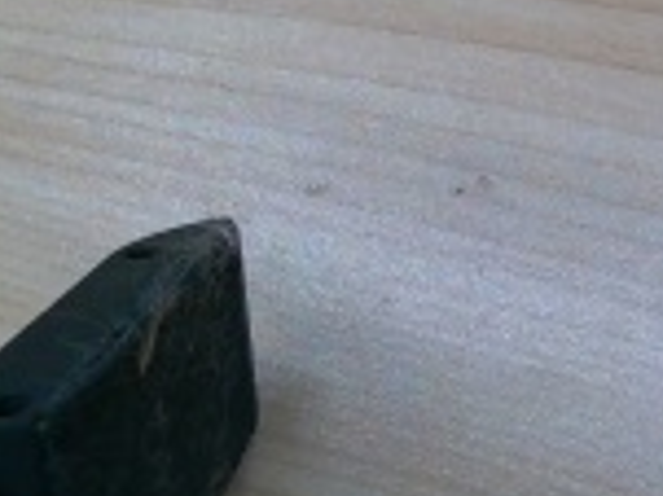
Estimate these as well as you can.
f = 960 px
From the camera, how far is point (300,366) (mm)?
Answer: 114 millimeters
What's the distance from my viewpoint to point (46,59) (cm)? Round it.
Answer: 14 centimeters
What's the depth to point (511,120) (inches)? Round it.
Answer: 5 inches
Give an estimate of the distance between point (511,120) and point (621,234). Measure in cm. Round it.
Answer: 2 centimeters
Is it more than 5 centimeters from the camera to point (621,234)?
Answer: yes
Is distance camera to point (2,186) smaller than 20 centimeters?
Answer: yes
